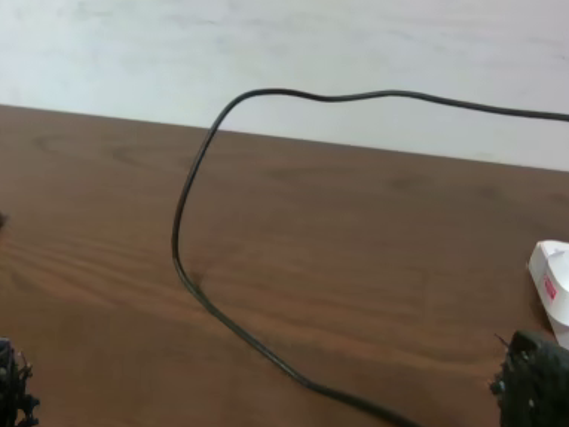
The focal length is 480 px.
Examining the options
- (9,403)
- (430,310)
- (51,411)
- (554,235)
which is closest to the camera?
(9,403)

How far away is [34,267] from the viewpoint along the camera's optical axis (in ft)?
1.230

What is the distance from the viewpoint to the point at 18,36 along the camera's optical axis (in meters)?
0.615

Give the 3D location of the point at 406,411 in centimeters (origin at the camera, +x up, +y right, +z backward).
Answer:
(-11.3, 6.9, -28.2)

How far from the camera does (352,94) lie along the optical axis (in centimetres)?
56.1

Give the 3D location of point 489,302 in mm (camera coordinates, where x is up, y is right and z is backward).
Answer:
(-65, 149, -365)

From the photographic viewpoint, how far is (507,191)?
511 millimetres

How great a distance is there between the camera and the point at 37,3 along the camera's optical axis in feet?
1.922

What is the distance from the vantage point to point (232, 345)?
1.039ft

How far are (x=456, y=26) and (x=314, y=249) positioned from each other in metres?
0.285

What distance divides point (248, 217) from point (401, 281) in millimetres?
149

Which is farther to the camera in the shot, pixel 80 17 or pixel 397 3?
pixel 80 17

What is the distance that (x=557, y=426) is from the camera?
0.083 m

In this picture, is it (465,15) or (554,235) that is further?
(465,15)

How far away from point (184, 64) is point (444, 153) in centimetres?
33.0

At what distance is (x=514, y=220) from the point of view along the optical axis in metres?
0.461

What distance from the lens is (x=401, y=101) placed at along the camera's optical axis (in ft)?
1.817

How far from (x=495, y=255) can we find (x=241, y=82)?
0.343 m

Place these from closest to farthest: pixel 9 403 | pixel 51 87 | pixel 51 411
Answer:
pixel 9 403, pixel 51 411, pixel 51 87

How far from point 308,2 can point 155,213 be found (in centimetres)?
28.2

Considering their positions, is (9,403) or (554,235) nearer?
(9,403)

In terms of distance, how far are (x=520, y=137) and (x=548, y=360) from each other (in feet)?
1.716

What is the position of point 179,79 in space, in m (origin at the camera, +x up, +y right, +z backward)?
(0.169, -0.134, -0.597)
